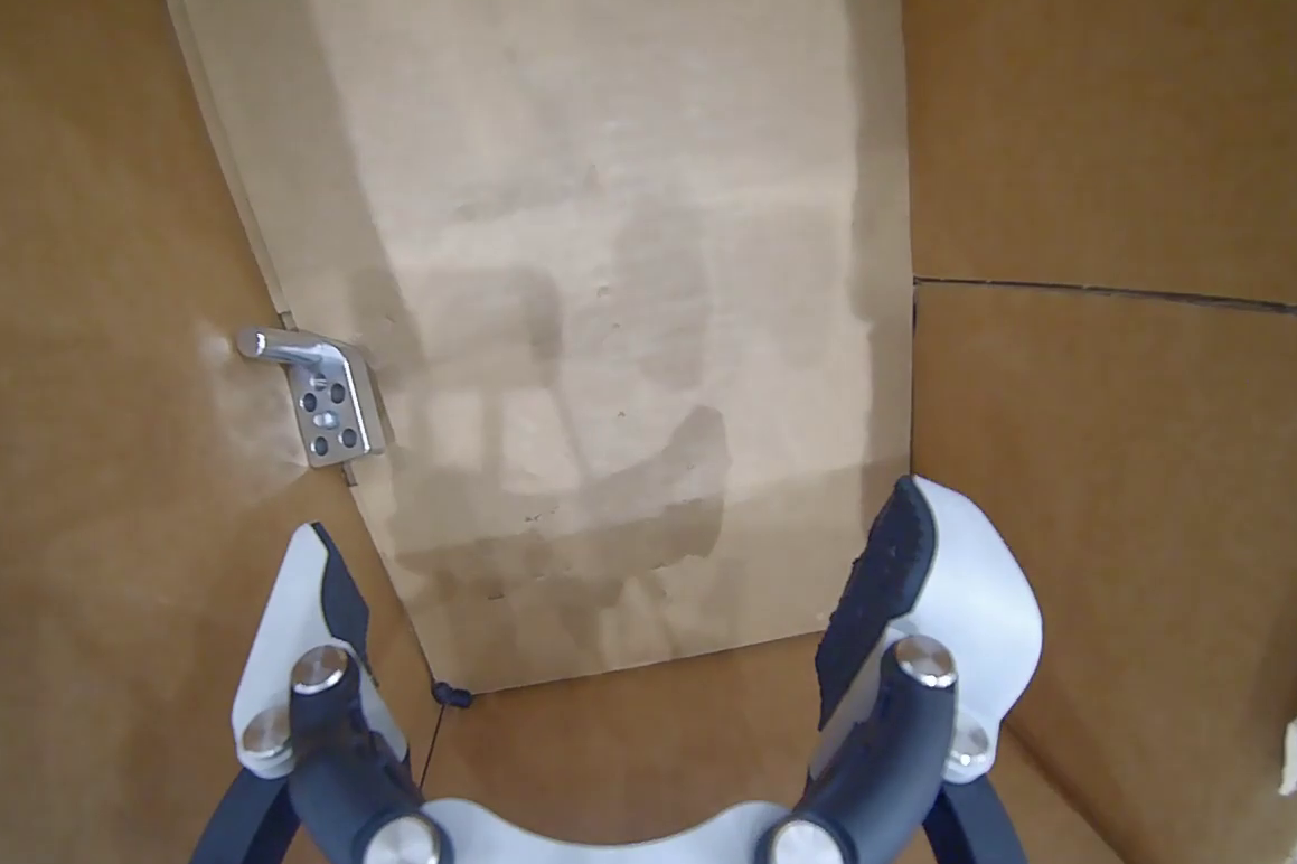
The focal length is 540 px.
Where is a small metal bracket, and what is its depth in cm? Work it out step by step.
Location: (328, 376)
Edges: (286, 330), (365, 455)
Span in the image = √((365 − 286)² + (455 − 330)²) = 148 px
True span ≈ 4.4 cm
Distance = focal length × true span / span in the image = 540 × 4.4 / 148 = 16.1 cm
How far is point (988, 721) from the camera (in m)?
0.077
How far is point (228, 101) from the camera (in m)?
0.153
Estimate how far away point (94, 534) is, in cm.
9.9
